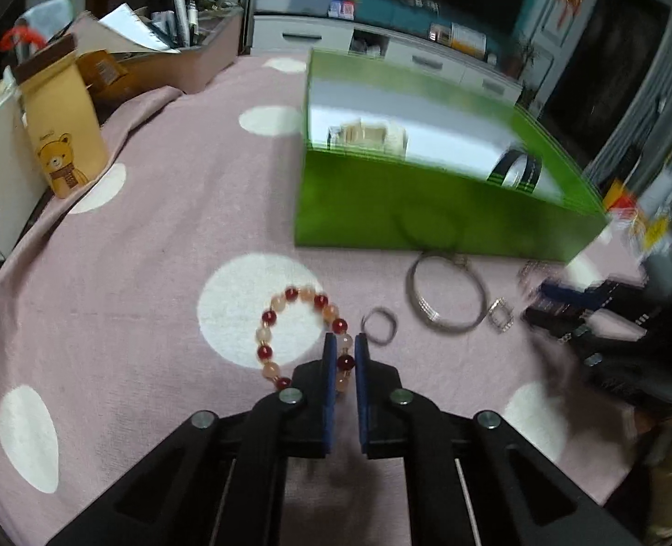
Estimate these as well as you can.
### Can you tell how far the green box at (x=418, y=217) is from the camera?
approx. 15.8 centimetres

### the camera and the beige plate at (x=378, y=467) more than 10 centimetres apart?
not found

